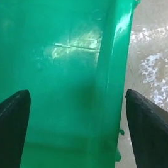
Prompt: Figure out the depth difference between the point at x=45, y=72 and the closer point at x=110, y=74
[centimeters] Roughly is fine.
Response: 8

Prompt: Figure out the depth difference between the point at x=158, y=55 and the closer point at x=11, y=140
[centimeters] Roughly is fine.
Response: 10

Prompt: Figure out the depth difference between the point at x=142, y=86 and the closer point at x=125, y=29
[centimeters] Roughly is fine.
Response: 8

